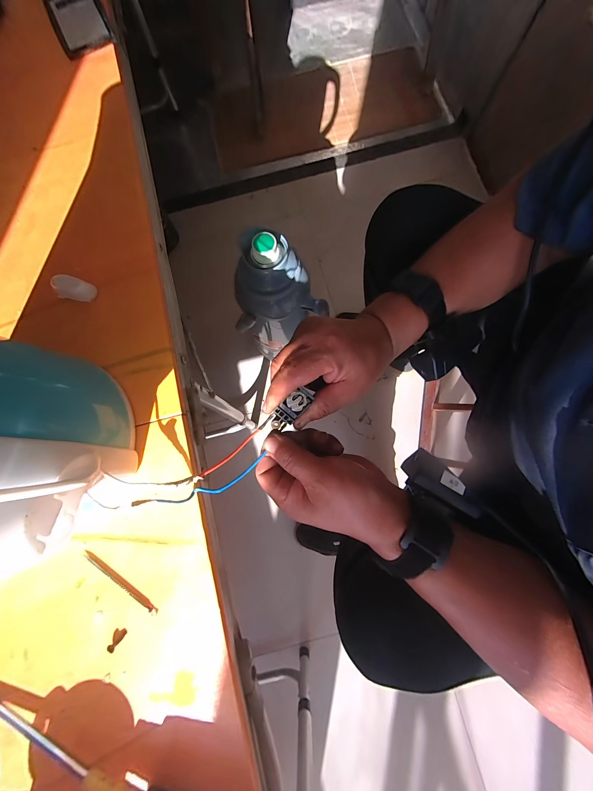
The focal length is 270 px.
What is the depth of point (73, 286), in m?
0.249
